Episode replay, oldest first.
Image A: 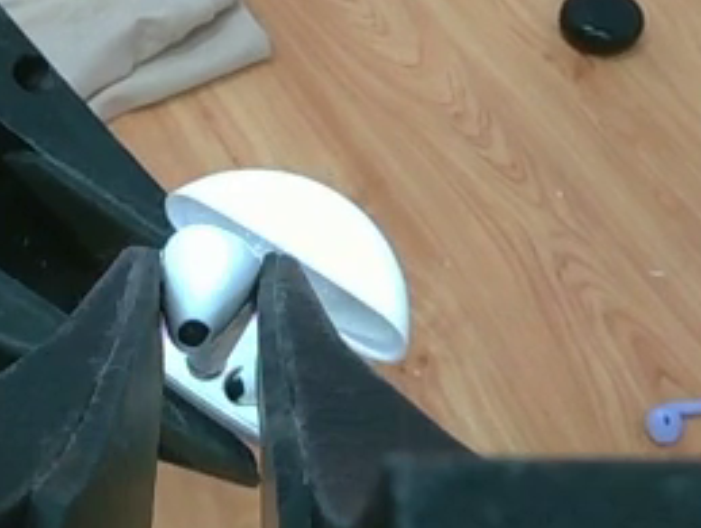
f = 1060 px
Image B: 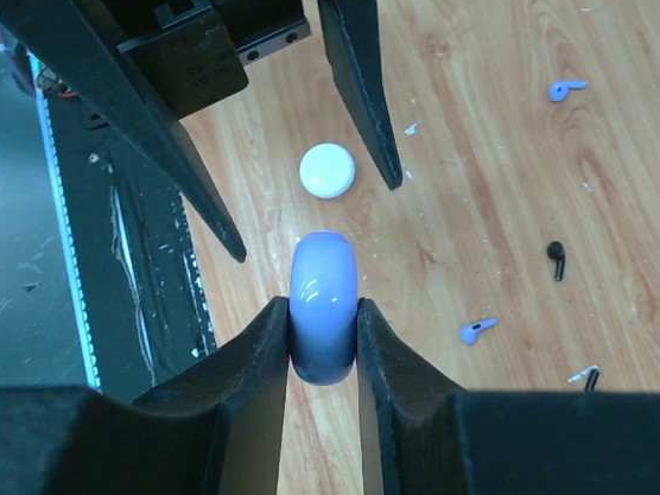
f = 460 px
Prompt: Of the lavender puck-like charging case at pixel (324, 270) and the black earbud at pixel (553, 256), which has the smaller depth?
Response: lavender puck-like charging case

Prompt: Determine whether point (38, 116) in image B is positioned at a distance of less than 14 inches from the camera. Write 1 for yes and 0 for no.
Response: 0

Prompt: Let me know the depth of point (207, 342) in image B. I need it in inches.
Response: 16.6

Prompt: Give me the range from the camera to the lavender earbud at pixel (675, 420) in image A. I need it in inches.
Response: 19.2

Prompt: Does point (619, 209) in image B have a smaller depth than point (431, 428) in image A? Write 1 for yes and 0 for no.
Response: 0

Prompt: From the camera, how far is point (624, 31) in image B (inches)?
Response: 15.7

